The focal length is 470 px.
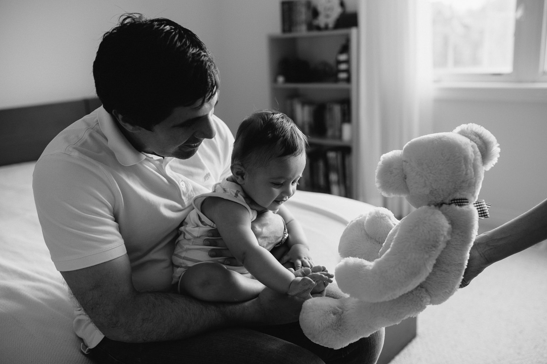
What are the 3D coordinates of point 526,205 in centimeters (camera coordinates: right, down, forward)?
(156, 15, 289)

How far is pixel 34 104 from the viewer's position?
2856 mm

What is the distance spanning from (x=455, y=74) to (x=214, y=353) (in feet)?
8.78

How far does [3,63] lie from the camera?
274 cm

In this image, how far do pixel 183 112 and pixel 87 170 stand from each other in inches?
9.5

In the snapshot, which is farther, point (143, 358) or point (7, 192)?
point (7, 192)

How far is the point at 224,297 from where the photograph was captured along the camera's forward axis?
112cm

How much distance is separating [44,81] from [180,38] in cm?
230

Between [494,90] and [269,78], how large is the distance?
1497 millimetres

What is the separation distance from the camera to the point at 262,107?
3998 millimetres

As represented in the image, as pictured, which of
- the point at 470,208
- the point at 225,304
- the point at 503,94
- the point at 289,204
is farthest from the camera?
the point at 503,94

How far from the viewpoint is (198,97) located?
1.01 meters

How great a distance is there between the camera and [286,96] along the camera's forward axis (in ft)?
11.8

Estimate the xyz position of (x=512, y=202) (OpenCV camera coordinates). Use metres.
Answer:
(1.50, 0.13, 2.93)

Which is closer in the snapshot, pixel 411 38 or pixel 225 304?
pixel 225 304

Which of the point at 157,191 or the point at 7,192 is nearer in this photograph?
the point at 157,191

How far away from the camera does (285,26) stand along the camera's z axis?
3354 millimetres

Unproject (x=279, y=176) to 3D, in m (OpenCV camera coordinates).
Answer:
(0.01, -0.01, 1.12)

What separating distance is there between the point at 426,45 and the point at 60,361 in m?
2.63

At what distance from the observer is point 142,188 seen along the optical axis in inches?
44.0

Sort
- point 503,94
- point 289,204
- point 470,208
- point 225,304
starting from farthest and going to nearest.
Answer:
point 503,94
point 289,204
point 225,304
point 470,208

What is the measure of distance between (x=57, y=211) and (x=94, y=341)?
344mm

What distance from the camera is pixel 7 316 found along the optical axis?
3.90 feet
